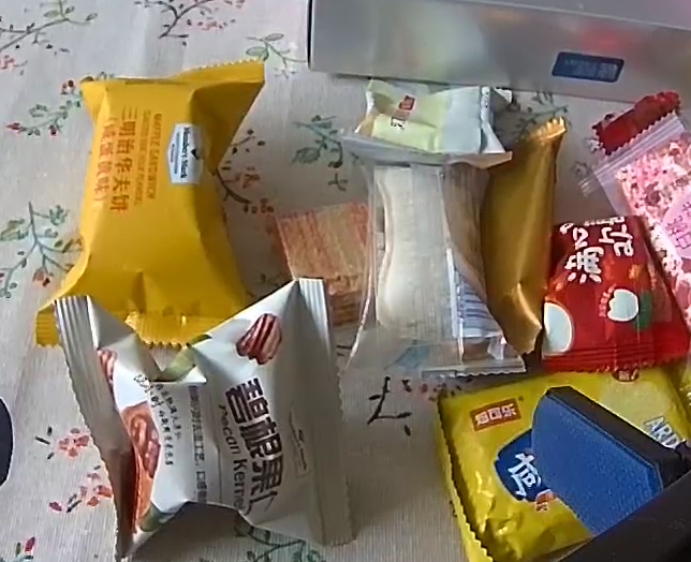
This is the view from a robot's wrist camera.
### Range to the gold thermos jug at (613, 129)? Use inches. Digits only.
gold thermos jug not found

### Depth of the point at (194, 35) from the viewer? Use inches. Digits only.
14.4

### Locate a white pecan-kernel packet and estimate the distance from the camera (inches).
(231, 430), 8.0 inches

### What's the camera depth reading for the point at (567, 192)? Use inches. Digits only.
12.5

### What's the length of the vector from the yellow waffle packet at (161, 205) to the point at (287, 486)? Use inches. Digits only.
4.0

